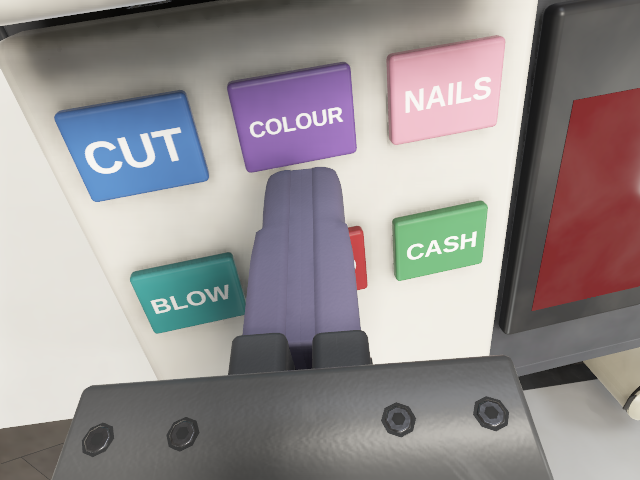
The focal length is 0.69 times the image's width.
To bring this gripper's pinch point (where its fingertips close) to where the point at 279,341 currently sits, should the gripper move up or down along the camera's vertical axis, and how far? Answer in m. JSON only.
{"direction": "down", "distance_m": 0.033}

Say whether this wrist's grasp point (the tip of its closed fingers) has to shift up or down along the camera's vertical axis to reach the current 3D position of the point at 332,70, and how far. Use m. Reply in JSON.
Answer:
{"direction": "up", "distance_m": 0.045}

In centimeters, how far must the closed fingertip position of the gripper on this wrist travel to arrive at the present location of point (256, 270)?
3.9

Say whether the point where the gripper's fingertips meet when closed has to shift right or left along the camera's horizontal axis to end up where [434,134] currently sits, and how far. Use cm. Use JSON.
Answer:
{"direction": "right", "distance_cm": 4.9}

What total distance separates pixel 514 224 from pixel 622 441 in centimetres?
196.0

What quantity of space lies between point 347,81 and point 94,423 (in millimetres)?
131

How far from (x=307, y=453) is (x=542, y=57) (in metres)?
0.196

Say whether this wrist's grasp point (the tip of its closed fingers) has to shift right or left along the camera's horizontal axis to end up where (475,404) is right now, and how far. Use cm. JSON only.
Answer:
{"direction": "right", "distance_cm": 2.6}

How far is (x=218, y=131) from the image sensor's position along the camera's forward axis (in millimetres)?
167

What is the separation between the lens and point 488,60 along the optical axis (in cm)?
16.4

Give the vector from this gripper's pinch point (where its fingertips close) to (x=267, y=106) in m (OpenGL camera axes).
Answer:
(-0.014, 0.033, -0.028)

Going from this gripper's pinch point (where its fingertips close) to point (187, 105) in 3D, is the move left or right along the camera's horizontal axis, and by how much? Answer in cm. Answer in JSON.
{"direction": "left", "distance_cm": 4.1}

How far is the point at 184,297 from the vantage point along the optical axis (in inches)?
7.73

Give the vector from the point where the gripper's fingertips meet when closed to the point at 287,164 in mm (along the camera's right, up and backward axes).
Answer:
(-8, 15, -42)

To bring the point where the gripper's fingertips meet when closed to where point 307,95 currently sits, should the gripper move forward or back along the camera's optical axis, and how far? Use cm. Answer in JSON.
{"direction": "forward", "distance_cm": 2.9}

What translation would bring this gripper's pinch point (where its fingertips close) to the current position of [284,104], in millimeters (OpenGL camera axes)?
(-8, 34, -29)

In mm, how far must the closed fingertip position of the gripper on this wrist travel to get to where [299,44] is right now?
60

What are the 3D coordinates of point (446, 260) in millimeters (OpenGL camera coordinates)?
(60, -10, -213)

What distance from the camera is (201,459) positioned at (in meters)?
0.063

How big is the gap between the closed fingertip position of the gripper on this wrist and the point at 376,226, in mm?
80
